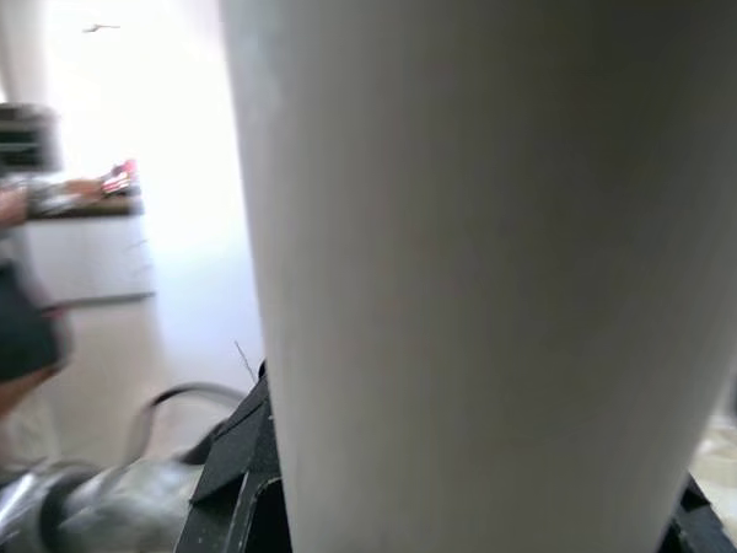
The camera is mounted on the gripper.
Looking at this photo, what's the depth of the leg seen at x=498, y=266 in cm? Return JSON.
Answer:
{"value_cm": 4}
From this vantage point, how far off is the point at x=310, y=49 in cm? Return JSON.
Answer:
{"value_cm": 4}
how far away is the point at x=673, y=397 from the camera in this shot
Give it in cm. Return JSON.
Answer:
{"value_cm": 5}
